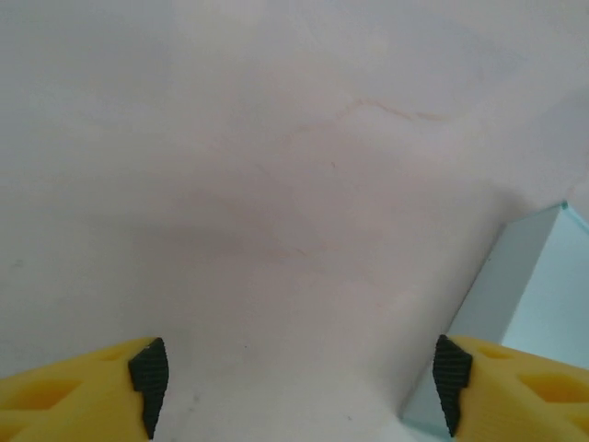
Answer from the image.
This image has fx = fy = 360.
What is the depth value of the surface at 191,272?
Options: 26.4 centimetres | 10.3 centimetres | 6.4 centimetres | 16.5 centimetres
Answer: 16.5 centimetres
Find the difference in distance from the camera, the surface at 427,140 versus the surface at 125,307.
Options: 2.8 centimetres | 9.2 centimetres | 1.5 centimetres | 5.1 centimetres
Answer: 9.2 centimetres
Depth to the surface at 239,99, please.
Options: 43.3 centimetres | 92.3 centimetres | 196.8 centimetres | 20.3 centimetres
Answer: 20.3 centimetres
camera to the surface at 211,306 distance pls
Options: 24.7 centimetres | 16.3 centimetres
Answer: 16.3 centimetres
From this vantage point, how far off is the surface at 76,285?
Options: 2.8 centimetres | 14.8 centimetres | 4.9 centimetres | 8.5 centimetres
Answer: 14.8 centimetres
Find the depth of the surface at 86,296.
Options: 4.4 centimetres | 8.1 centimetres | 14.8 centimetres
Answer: 14.8 centimetres
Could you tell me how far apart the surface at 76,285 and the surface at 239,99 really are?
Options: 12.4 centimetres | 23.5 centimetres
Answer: 12.4 centimetres
